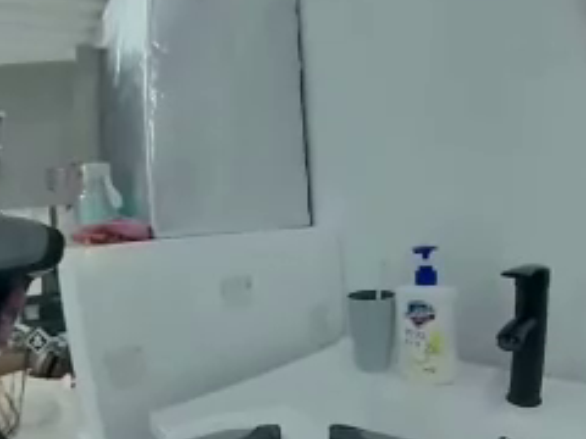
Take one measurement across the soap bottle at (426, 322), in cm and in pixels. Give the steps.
Real size ≈ 19.7 cm
Edge pixels: (426, 247), (426, 381)
Size in the image = 381 − 247 = 134 px
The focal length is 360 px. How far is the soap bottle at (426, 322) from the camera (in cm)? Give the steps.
Distance = focal length × real size ÷ size in the image = 360 × 19.7 ÷ 134 = 52.9 cm
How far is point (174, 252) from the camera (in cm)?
55.6
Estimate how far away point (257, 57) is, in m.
0.739
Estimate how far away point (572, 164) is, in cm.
44.0
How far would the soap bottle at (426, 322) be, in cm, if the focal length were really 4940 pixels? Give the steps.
Distance = focal length × real size ÷ size in the image = 4940 × 19.7 ÷ 134 = 726.3 cm
